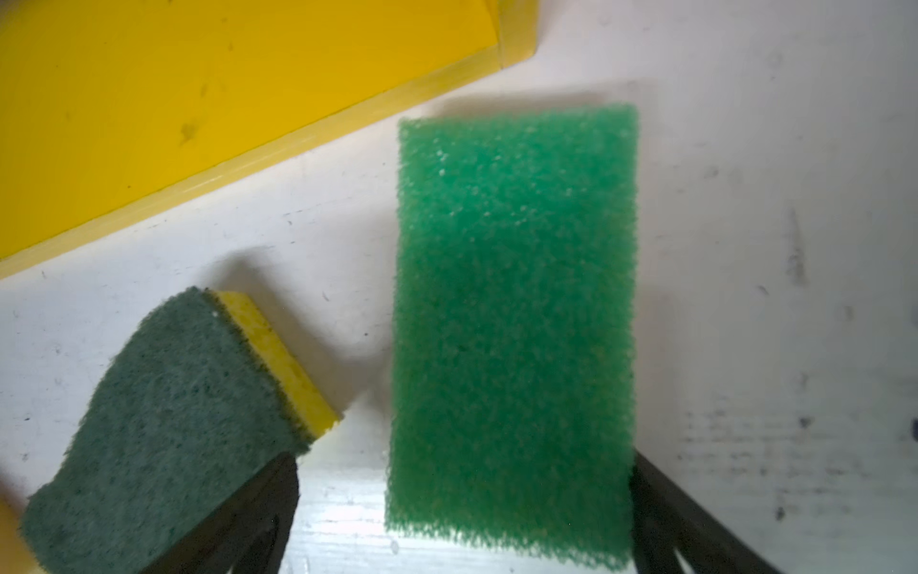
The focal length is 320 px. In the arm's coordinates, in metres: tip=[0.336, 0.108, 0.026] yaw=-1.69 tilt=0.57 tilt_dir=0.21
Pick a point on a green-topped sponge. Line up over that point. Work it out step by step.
Green-topped sponge: at (514, 323)
Where the gripper would land: (454, 466)
Offset right in the picture: about 0.018 m
Offset up in the picture: about 0.039 m
Picture right, in the arm's axes = (cos(yaw), sin(yaw)) = (cos(-1.69), sin(-1.69)) = (-0.119, -0.993)
Picture up, in the arm's axes = (-sin(yaw), cos(yaw)) = (0.993, -0.119)
Move = offset right * picture right + offset up * picture up = 0.018 * (-0.119, -0.993) + 0.039 * (0.993, -0.119) = (0.037, -0.023) m
New position = tip + move = (0.336, 0.108) + (0.037, -0.023) = (0.373, 0.085) m
Distance to move = sqrt(0.037^2 + (-0.023)^2) = 0.044 m
Lined up before moving (within 0.02 m)? 0.044 >= 0.02, so no
